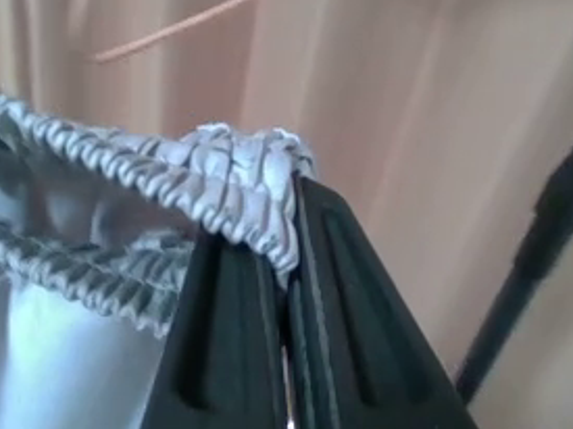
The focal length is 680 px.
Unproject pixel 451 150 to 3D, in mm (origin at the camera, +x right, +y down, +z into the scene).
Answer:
(186, -72, 797)

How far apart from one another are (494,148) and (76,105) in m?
0.54

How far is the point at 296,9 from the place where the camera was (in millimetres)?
751

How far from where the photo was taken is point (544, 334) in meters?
0.89

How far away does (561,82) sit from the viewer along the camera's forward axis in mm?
722

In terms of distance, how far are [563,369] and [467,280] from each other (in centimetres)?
17.6

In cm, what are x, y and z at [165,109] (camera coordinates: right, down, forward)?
(-15.6, -13.5, 86.9)

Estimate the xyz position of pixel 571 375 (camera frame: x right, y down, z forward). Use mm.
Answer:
(370, 211, 917)

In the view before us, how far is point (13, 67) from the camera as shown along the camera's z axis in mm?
890

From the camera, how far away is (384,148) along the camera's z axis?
81.7cm

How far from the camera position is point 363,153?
32.60 inches

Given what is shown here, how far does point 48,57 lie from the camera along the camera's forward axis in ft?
2.85

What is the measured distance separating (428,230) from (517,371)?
0.25 metres

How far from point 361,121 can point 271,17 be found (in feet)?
0.52

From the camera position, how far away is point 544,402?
956 millimetres

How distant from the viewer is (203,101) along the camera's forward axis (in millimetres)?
847

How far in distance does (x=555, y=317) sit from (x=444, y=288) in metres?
0.14

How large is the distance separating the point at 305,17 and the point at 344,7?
0.148 ft
